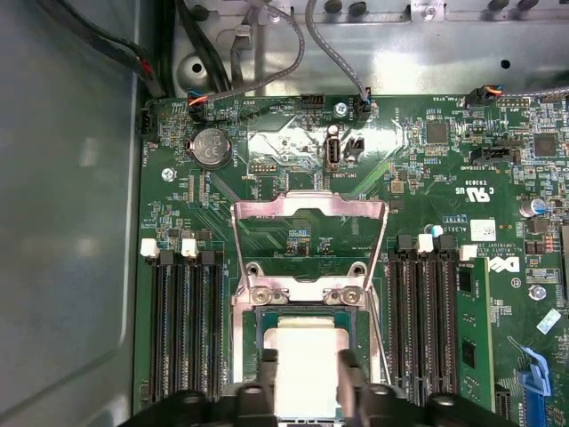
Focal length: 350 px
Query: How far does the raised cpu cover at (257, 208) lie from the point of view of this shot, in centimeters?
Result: Around 18.6 cm
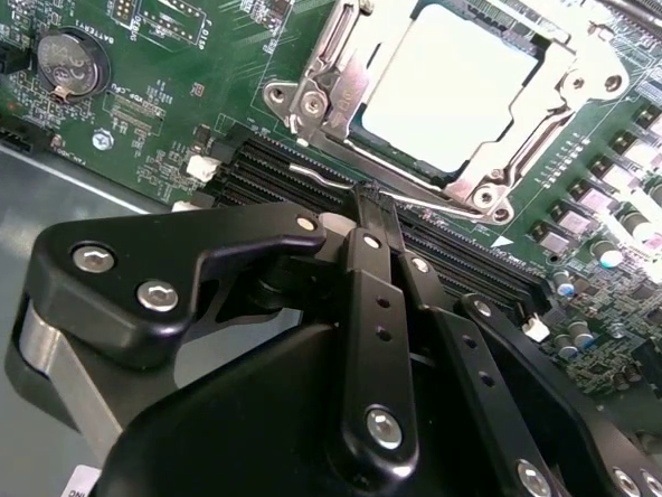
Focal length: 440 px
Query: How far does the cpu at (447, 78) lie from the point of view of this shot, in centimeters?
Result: Around 13.5 cm
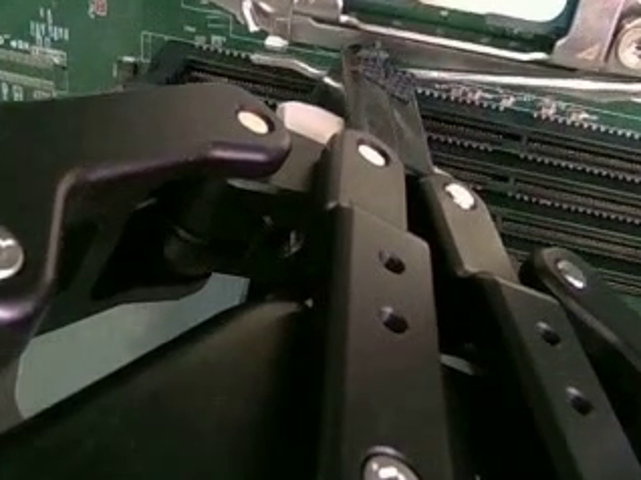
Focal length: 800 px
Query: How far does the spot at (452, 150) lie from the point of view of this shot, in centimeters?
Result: Around 16.5 cm
